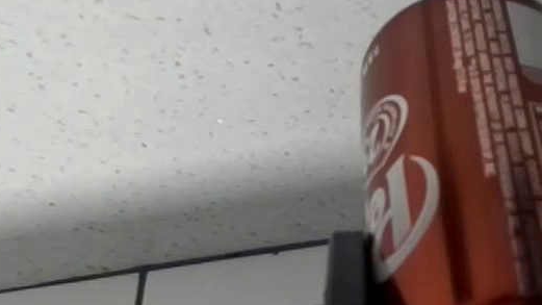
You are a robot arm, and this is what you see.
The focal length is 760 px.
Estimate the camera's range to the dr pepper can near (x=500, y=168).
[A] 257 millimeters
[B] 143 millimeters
B
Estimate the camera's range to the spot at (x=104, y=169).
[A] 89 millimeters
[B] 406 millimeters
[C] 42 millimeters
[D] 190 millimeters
B
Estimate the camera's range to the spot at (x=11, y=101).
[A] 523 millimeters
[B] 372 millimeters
B
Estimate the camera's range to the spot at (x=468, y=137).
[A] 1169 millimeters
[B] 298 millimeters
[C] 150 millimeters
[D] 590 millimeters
C
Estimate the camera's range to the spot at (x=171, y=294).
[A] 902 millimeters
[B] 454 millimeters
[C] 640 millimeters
B
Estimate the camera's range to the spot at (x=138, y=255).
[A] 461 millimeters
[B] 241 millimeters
A
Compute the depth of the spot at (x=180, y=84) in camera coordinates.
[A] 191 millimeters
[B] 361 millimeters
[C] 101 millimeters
B
